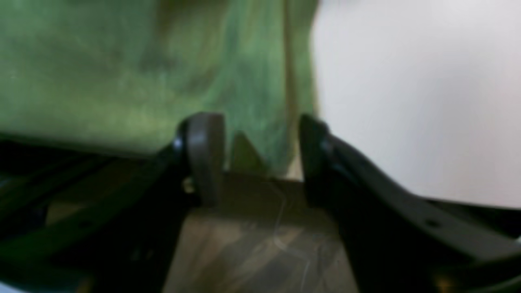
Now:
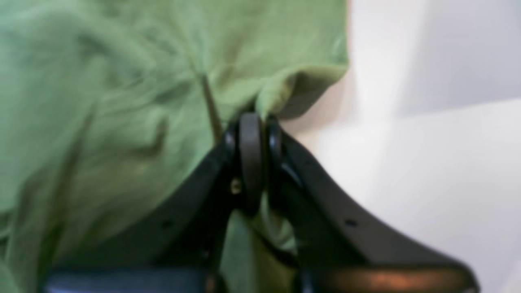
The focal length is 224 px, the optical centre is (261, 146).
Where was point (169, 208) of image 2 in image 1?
on the gripper
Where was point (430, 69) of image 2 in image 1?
out of view
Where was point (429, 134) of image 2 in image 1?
out of view
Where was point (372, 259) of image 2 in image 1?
on the gripper
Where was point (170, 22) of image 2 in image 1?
out of view
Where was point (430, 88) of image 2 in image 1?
out of view
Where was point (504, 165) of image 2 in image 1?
out of view
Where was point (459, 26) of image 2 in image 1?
out of view
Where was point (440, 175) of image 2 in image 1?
out of view
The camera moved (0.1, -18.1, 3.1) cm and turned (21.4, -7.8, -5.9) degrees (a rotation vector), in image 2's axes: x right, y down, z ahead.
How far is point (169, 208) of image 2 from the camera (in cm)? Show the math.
Match in image 1: it moves with the camera, so can't triangulate
Depth: about 6.3 cm
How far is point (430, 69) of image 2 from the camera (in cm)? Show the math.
Match in image 1: out of view, so can't triangulate
Depth: about 13.7 cm
